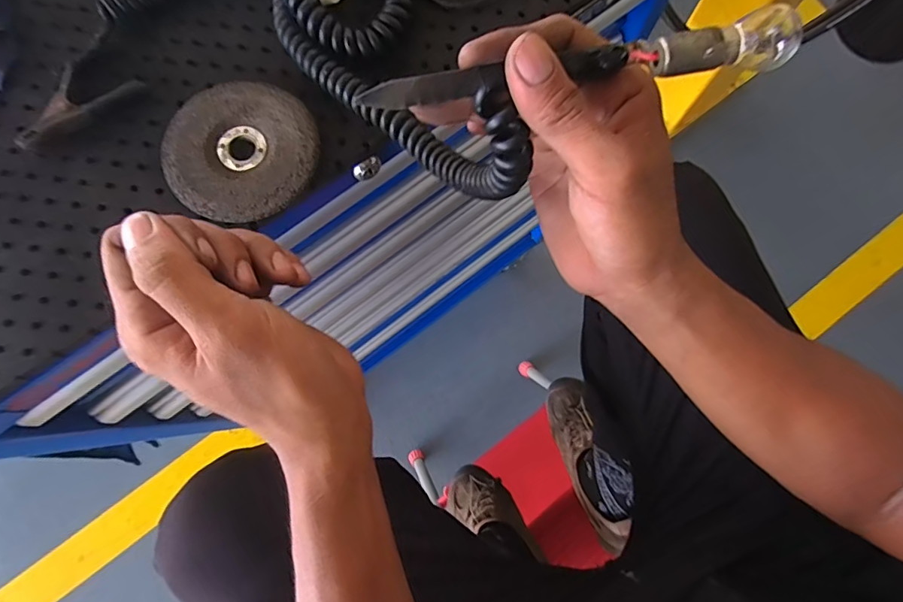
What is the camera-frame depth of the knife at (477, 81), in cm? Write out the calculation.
Opposite edges: (359, 102), (629, 58)
True span parallel to the image plane ≈ 11.7 cm
Span in pixels = √((629 − 359)² + (102 − 58)²) = 274 px
Focal length ≈ 480 px
Depth = focal length × true span ÷ span in pixels = 480 × 11.7 ÷ 274 = 20.5 cm
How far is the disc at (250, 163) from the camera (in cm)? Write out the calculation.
Opposite edges: (160, 153), (320, 153)
True span parallel to the image plane ≈ 10.5 cm
Span in pixels = 320 − 160 = 160 px
Depth = focal length × true span ÷ span in pixels = 480 × 10.5 ÷ 160 = 31.5 cm
